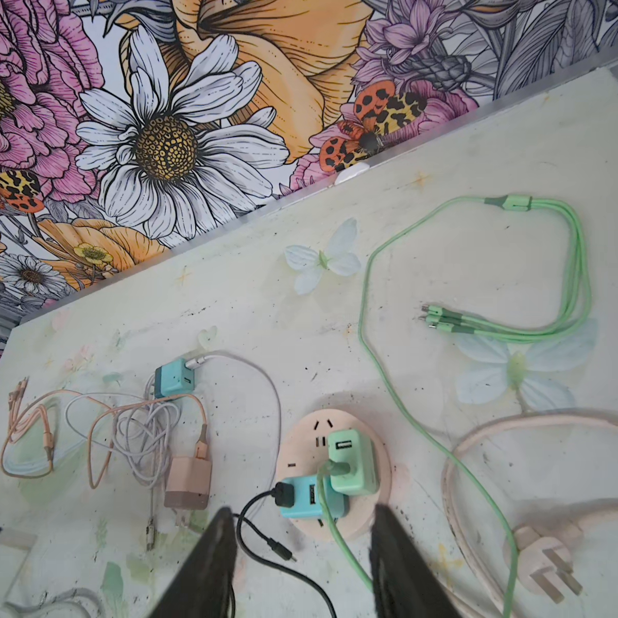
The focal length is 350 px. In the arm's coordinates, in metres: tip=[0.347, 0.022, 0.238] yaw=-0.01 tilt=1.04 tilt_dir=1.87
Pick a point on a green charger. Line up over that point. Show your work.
Green charger: pixel (350, 447)
Where the gripper would land: (431, 526)
Error right in the picture ~ -0.037 m
Error up in the picture ~ 0.048 m
Picture right, in the arm's axes = (cos(yaw), sin(yaw)) = (cos(-0.01), sin(-0.01)) = (1.000, -0.010)
Picture up, in the arm's axes = (-sin(yaw), cos(yaw)) = (0.010, 1.000)
Move = error right * picture right + error up * picture up = -0.037 * (1.000, -0.010) + 0.048 * (0.010, 1.000) = (-0.037, 0.048) m
Goal = tip + move = (0.347, 0.022) + (-0.037, 0.048) = (0.310, 0.070) m
Length of the move = sqrt((-0.037)**2 + 0.048**2) = 0.061 m
Lined up to begin with (within 0.02 m)? 0.061 >= 0.02, so no
